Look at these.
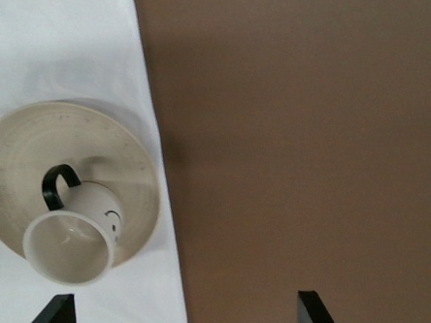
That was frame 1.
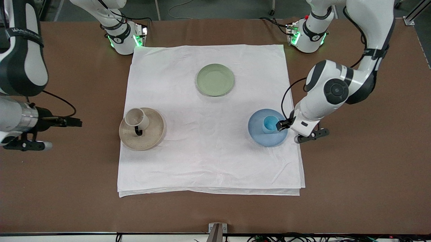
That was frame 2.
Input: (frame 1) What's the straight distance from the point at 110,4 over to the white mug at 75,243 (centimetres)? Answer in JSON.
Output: {"estimate_cm": 29.7}
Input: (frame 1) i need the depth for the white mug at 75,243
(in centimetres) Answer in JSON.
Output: {"estimate_cm": 48.4}
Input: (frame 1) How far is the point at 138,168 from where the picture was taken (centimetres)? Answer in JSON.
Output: {"estimate_cm": 45.6}
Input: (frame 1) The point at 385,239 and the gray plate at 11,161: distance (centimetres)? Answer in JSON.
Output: {"estimate_cm": 48.7}
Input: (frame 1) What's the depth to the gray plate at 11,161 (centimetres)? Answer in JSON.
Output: {"estimate_cm": 45.3}
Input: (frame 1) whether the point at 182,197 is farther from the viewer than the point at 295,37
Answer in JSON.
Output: {"estimate": true}
